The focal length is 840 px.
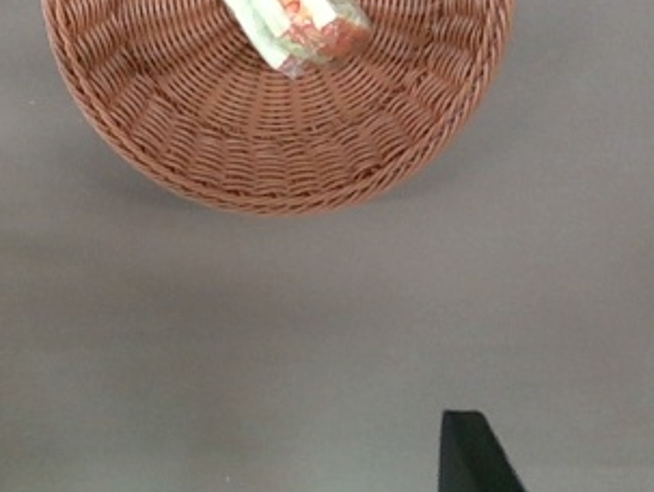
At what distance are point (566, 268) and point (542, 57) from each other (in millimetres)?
168

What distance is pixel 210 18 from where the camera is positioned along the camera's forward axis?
55.0cm

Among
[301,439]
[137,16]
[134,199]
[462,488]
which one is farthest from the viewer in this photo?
[301,439]

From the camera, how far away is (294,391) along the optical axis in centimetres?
69.5

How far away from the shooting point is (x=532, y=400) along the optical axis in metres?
0.71

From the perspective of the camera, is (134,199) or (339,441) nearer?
(134,199)

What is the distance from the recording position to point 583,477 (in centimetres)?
74.2

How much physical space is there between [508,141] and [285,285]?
19.9 cm

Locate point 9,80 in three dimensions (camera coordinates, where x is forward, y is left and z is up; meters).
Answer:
(0.573, 0.226, 0.117)

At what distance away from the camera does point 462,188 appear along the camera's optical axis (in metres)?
0.62

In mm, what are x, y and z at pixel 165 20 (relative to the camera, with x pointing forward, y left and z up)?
(550, 110, 153)

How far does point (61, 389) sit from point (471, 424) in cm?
59.9

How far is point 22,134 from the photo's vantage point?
59.1 centimetres

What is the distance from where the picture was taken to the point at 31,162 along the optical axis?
1.968 ft

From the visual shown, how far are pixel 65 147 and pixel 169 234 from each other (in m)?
0.10

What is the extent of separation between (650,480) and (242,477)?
34.2 cm

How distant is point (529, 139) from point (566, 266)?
109mm

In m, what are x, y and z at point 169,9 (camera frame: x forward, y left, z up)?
(0.547, 0.107, 0.160)

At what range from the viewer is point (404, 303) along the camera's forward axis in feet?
2.18

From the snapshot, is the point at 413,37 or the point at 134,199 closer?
the point at 413,37

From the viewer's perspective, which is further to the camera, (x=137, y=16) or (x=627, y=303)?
(x=627, y=303)

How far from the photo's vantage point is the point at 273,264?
2.115ft

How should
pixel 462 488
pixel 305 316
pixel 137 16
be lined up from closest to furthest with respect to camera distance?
pixel 462 488 < pixel 137 16 < pixel 305 316
